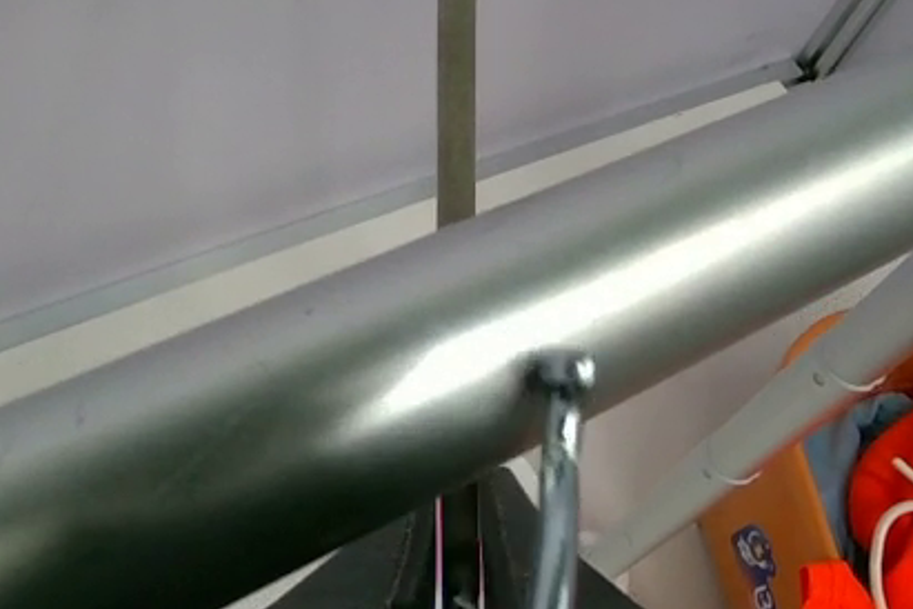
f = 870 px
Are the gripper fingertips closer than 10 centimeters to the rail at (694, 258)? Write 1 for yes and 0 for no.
1
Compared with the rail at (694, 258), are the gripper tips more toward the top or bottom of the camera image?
bottom
